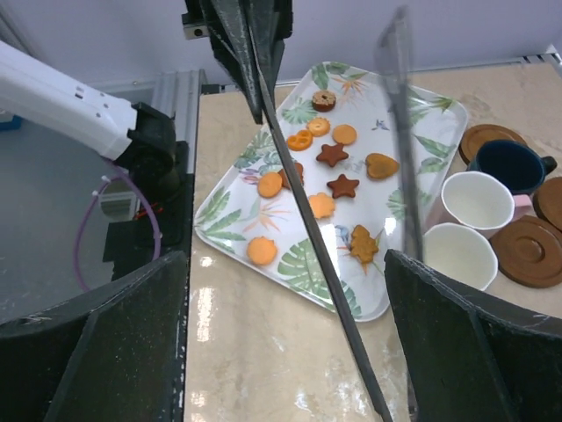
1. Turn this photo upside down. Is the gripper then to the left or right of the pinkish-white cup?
right
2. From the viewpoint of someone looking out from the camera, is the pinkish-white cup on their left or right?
right
